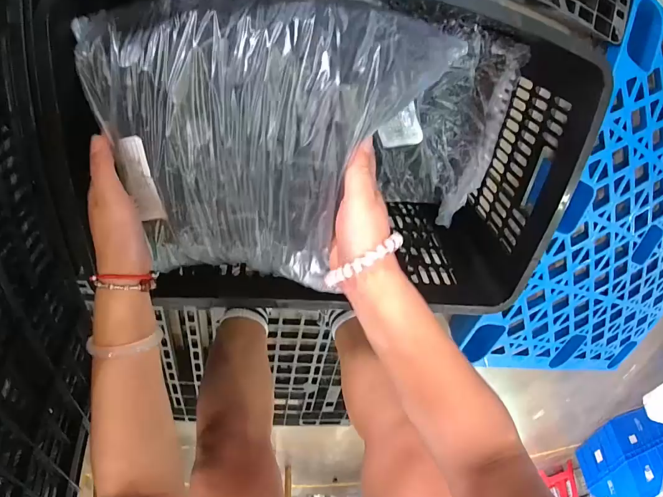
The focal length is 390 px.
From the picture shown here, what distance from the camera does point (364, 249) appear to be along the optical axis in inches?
10.63

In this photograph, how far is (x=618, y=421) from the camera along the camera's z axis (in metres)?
1.93

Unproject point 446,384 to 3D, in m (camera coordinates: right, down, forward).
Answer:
(0.093, 0.105, 0.282)

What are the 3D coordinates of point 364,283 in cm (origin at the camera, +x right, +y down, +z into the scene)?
(2.4, 2.5, 28.1)

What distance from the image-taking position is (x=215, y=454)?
38.1 centimetres

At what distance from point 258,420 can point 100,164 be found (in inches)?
14.26

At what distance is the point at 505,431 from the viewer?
0.888 ft

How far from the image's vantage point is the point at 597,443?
2.06 metres

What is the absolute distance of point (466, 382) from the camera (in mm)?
282

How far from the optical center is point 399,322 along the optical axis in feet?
0.92

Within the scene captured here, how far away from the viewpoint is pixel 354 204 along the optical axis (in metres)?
0.27

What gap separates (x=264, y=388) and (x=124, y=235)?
1.126 feet

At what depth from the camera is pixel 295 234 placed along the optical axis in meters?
0.31

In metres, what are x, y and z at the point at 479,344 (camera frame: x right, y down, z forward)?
(0.443, 0.270, 1.058)
